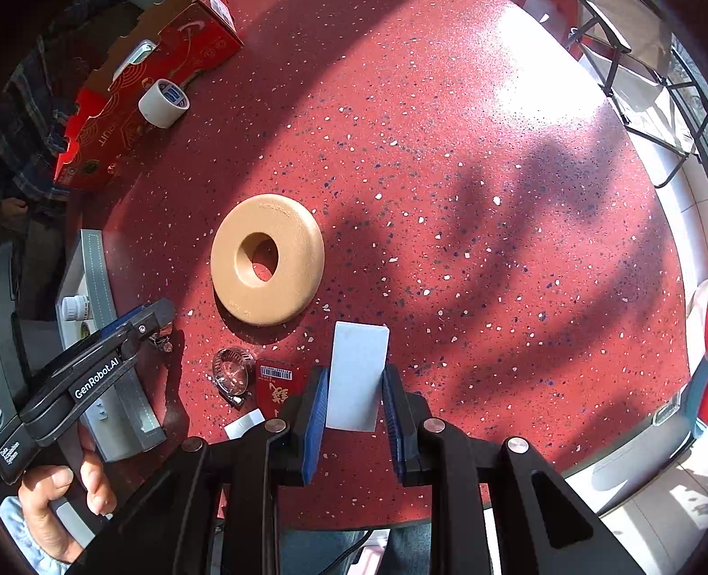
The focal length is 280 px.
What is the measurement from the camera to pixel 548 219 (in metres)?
0.13

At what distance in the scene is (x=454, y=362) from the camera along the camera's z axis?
150 mm

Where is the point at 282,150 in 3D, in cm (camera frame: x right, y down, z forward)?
(-5.2, -10.0, 17.8)

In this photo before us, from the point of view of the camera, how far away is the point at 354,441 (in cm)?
16.7

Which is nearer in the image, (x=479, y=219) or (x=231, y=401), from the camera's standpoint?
(x=479, y=219)

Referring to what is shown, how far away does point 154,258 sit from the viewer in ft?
0.70

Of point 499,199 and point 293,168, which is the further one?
point 293,168

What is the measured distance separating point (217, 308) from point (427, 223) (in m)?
0.16

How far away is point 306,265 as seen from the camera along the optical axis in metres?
0.15

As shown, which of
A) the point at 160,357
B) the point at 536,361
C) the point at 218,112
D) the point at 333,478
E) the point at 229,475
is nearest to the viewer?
the point at 229,475

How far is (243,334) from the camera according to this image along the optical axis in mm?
187

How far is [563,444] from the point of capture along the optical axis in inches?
5.00

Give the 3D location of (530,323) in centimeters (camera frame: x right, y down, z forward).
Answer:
(10.4, 2.0, 13.8)

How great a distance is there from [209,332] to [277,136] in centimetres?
15.9

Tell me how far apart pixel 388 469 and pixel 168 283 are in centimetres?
23.7

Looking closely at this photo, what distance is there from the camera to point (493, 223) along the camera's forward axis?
0.470 ft

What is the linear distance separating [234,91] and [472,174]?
219 mm
